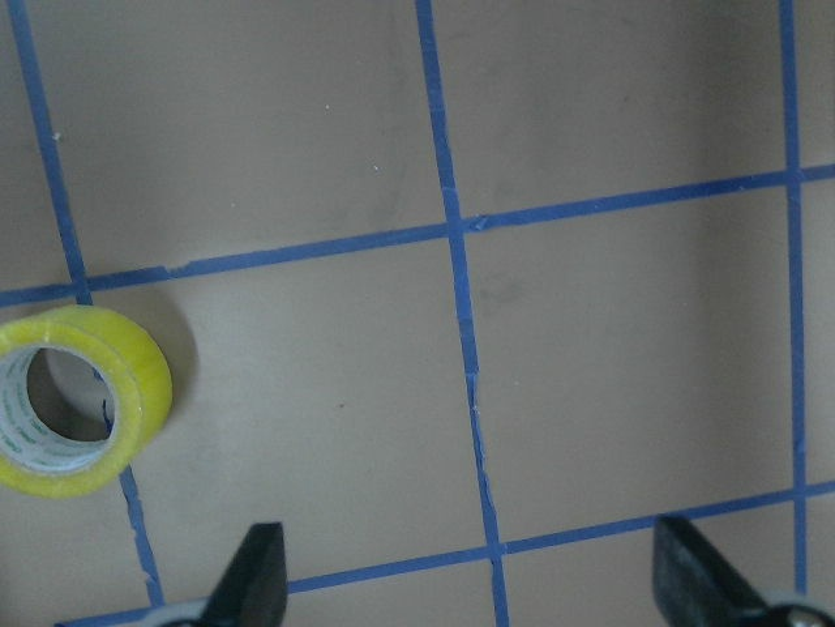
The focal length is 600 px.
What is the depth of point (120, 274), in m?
0.39
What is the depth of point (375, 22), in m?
0.37
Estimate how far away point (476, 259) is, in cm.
40.5
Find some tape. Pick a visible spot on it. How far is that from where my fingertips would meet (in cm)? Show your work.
Where the fingertips would meet: at (466, 536), depth ≈ 16.0 cm
Tape: at (50, 464), depth ≈ 37.3 cm
Ahead = object depth - fingertip depth = 37.3 - 16.0 = 21.3 cm
Right of the fingertips ≈ -24.4 cm
Down from the fingertips ≈ 3.6 cm
Distance = sqrt(ahead^2 + right^2 + down^2) = sqrt(21.3^2 + (-24.4)^2 + 3.6^2) = 32.6 cm
